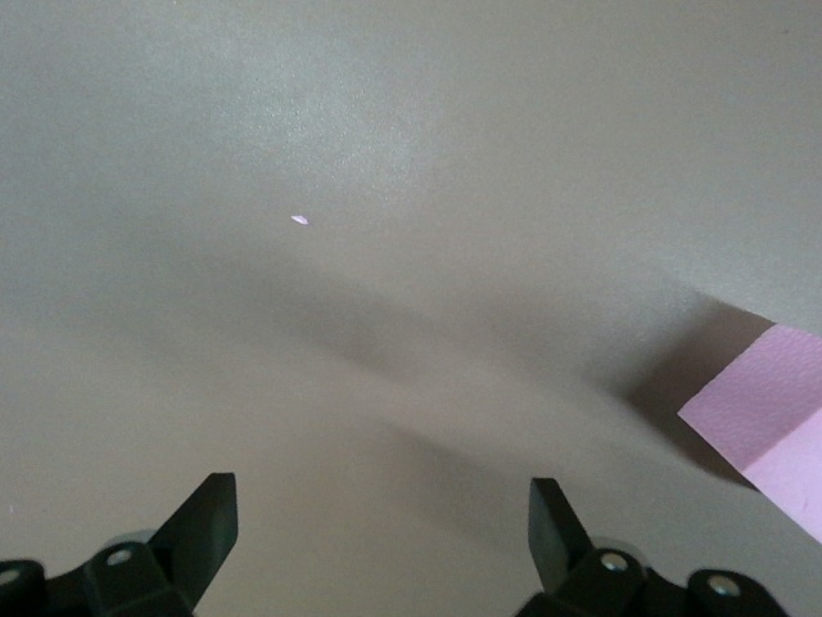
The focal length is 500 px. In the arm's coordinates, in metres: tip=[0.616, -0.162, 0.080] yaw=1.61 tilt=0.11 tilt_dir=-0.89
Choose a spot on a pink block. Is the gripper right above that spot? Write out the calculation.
Pink block: at (758, 411)
Going straight down, the gripper lands at: (409, 412)
Gap right in the picture ≈ 0.142 m
Gap up in the picture ≈ 0.015 m
Picture right, in the arm's axes = (cos(yaw), sin(yaw)) = (cos(1.61), sin(1.61)) = (-0.039, 0.999)
Picture up, in the arm's axes = (-sin(yaw), cos(yaw)) = (-0.999, -0.039)
Move = gap right × picture right + gap up × picture up = 0.142 × (-0.039, 0.999) + 0.015 × (-0.999, -0.039) = (-0.021, 0.141) m
Goal = tip + move = (0.616, -0.162) + (-0.021, 0.141) = (0.595, -0.021) m
Length of the move = √((-0.021)² + 0.141²) = 0.143 m
Lined up (within 0.02 m)? 0.143 ≥ 0.02, so no
